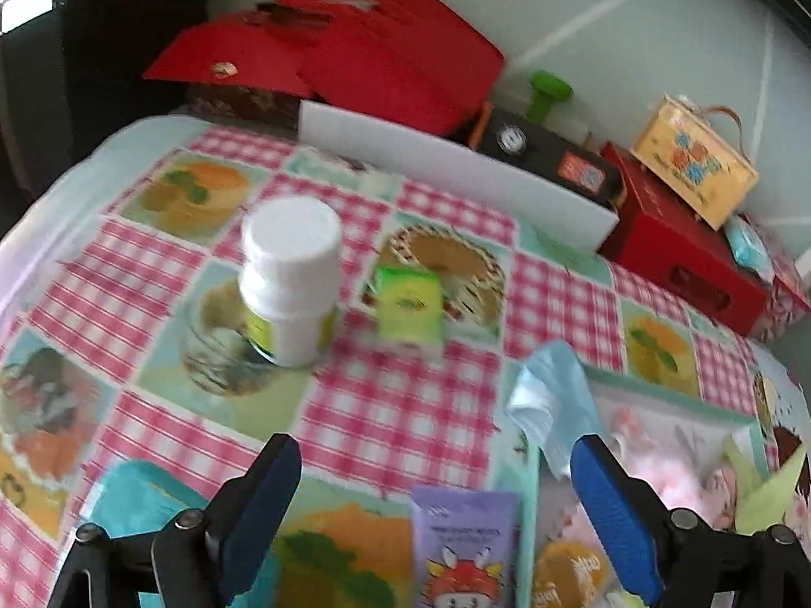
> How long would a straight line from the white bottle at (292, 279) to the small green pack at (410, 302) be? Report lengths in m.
Roughly 0.111 meters.
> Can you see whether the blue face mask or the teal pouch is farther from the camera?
The blue face mask.
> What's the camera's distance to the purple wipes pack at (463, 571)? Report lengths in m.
Roughly 0.189 meters.
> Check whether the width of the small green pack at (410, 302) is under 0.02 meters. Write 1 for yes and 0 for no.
0
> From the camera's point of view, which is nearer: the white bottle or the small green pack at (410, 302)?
The white bottle.
